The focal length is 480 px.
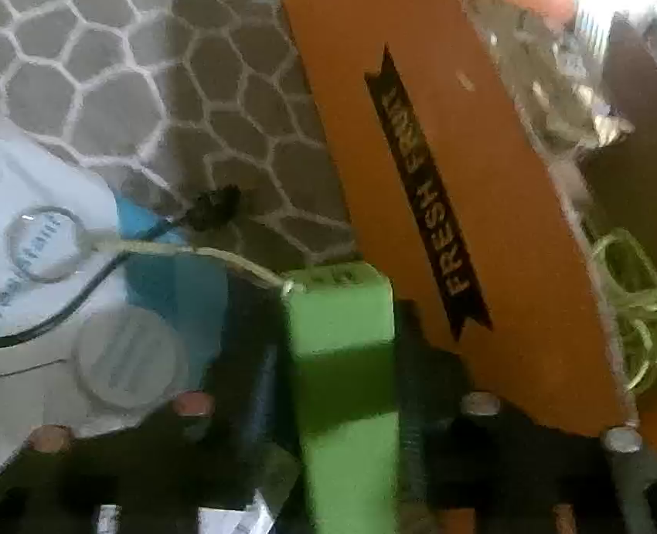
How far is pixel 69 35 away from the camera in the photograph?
0.512 feet

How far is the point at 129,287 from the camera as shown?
0.435ft

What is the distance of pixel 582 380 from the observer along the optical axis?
10.0cm

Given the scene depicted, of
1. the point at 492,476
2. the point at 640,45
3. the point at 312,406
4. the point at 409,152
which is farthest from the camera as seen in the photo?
the point at 640,45

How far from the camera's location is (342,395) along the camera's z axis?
105mm

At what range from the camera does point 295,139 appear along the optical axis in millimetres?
194

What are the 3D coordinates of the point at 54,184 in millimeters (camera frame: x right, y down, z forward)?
(-83, -22, 126)

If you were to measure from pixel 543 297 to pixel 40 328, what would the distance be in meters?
0.135

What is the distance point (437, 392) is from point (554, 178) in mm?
56

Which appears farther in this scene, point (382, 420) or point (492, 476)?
point (382, 420)

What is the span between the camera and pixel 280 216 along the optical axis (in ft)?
0.584

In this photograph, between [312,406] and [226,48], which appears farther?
[226,48]

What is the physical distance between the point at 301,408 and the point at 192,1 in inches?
7.36

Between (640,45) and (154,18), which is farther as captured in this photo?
(640,45)

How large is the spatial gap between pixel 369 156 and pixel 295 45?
0.083 metres

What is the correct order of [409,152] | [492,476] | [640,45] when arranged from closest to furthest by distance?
1. [492,476]
2. [409,152]
3. [640,45]

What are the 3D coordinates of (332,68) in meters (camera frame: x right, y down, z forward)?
(0.002, -0.083, 0.188)

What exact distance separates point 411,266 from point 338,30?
102mm

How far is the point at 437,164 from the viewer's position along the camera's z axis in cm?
14.0

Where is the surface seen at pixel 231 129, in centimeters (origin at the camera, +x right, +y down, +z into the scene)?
(-3.8, -5.3, 18.0)

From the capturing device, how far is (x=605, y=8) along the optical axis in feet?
0.920

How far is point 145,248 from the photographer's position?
0.438ft

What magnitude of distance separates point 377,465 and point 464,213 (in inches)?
2.86
